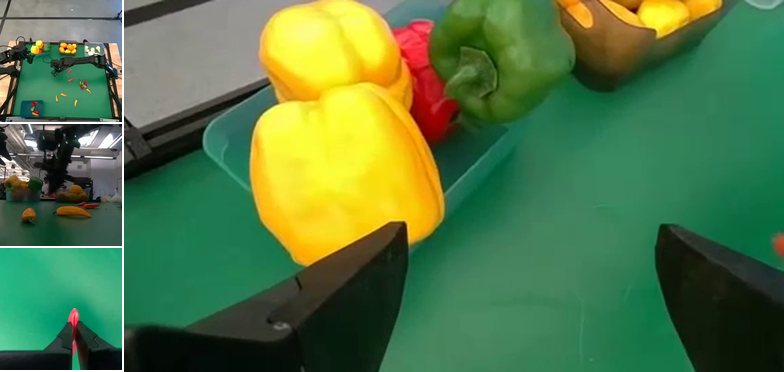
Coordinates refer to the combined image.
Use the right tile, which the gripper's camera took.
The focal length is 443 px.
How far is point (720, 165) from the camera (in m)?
0.372
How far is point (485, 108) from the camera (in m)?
0.248
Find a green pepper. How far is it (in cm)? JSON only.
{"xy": [500, 48], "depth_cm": 22.5}
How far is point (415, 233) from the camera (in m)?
0.183
